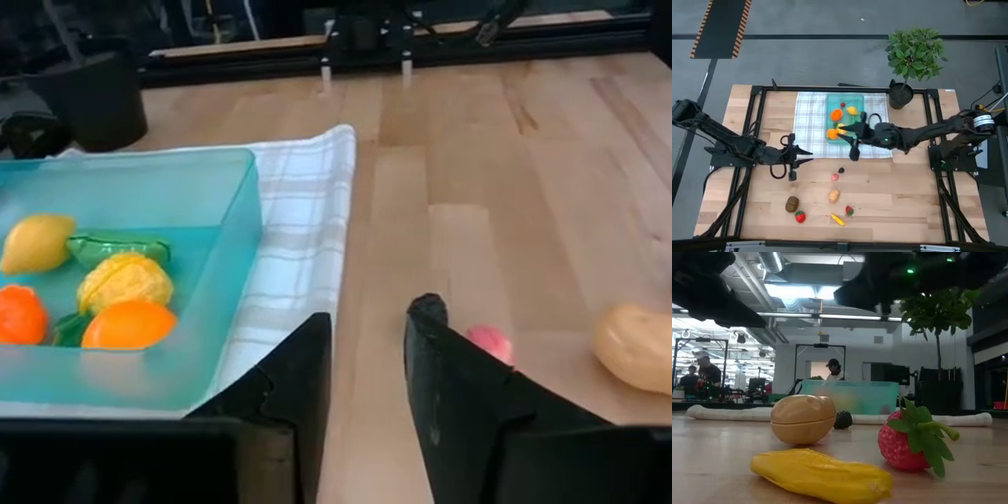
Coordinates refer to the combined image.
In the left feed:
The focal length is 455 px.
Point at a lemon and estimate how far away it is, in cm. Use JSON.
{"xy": [35, 241], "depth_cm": 33.9}
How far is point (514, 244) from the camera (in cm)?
32.9
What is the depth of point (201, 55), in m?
0.701
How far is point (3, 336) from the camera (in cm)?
27.4
